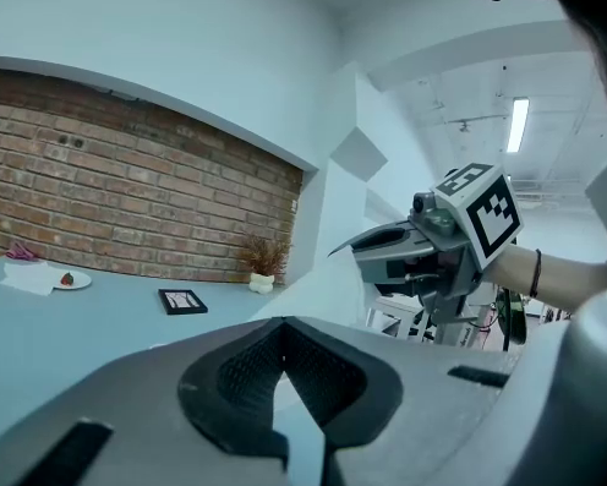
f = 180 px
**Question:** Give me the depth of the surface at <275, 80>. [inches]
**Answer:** 28.0 inches or so.

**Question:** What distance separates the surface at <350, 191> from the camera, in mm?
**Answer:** It's 1083 millimetres away.

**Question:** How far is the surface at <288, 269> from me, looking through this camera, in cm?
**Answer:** Roughly 103.9 centimetres.

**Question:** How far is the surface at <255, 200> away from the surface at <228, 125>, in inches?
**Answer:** About 14.6 inches apart.

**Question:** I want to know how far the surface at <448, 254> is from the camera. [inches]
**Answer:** Around 5.9 inches.

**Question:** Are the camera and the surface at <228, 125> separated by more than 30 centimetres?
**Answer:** yes

